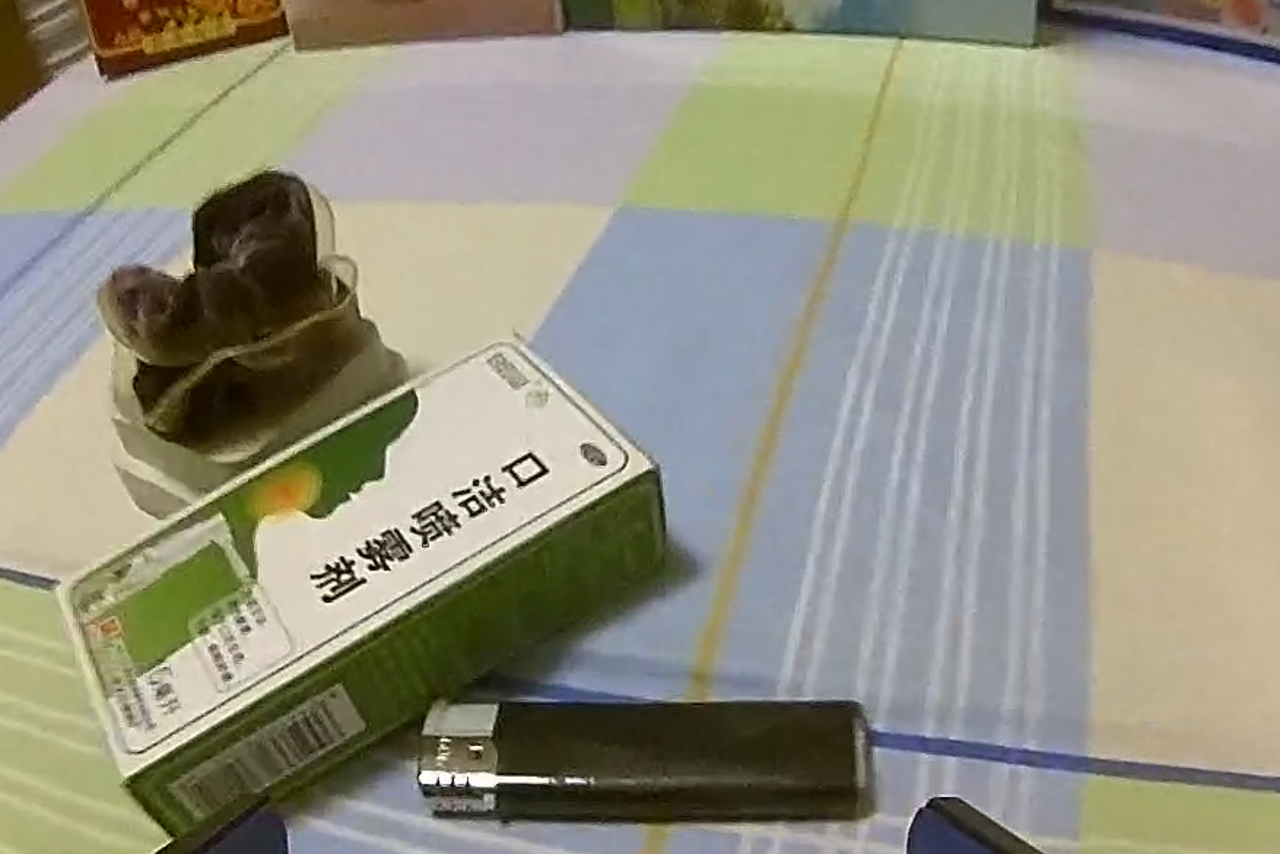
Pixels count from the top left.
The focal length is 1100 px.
If the green-and-white box near column 367, row 584 were shoved to the right across the picture, would it head toward the middle or the edge?
The middle.

If the goal is to get the green-and-white box near column 367, row 584 farther from the photo's vertical midline, should I tap its right or left side?
Right.

